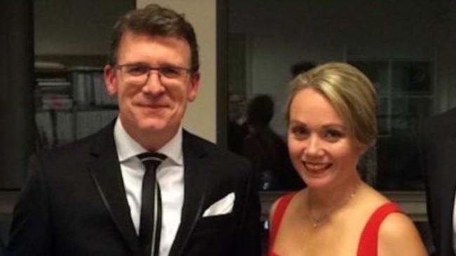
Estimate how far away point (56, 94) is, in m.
3.611
